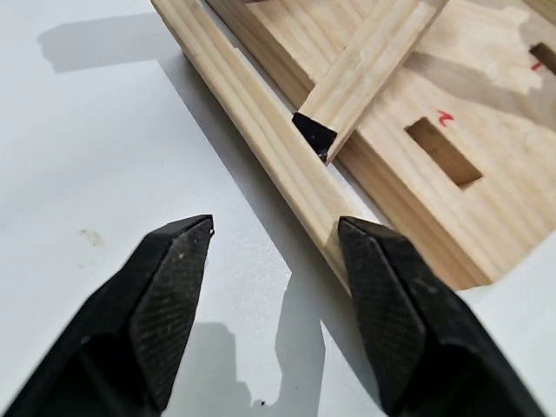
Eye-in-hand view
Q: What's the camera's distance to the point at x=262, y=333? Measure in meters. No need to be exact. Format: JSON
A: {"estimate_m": 0.12}
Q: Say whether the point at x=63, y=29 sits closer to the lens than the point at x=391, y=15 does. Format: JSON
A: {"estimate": false}
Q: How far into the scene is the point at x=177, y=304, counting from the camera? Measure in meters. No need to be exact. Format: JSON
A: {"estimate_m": 0.07}
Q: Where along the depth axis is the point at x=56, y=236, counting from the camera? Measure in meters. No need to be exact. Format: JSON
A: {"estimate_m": 0.12}
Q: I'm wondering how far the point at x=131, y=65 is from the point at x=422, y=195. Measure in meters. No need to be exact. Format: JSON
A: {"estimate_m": 0.18}
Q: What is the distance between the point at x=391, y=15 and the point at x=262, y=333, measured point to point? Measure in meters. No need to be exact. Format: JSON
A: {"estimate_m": 0.16}
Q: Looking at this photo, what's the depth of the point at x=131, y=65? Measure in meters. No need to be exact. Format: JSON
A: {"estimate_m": 0.16}
